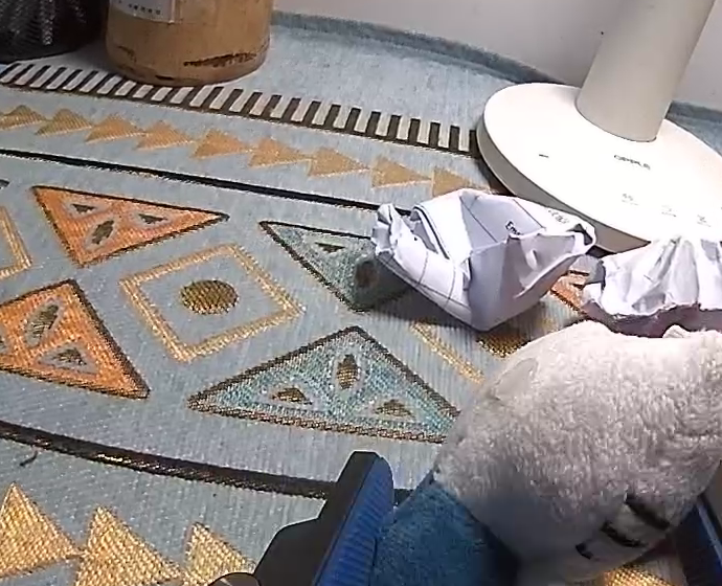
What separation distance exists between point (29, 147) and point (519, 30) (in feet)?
0.959

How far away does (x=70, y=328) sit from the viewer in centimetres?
19.4

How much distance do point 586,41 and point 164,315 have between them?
12.38 inches

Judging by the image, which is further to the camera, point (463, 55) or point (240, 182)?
point (463, 55)

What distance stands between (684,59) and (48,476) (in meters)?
0.340

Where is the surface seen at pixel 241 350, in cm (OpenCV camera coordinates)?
(-3.8, 1.7, 19.9)

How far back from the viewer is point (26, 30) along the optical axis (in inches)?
12.57

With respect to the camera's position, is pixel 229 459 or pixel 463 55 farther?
pixel 463 55

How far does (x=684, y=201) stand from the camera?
11.22 inches

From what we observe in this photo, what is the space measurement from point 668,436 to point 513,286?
0.410 ft

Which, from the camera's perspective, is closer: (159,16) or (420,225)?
(420,225)

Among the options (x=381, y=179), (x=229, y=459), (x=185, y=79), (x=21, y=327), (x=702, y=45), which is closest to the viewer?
(x=229, y=459)

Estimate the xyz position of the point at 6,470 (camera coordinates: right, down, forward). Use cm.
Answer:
(-10.0, 4.6, 15.3)

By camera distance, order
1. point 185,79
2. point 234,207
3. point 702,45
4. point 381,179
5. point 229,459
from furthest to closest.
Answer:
point 702,45 > point 185,79 > point 381,179 > point 234,207 > point 229,459

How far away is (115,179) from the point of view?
0.834ft

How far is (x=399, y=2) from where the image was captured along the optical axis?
14.68 inches

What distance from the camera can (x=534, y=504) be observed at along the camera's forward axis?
88mm

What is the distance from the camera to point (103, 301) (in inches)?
8.04

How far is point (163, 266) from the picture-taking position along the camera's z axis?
0.222 m

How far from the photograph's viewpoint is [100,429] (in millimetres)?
169

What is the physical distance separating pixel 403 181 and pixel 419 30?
0.153 metres

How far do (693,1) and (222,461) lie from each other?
0.297m

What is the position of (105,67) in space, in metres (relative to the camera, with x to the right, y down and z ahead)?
(-0.149, -0.122, 0.327)
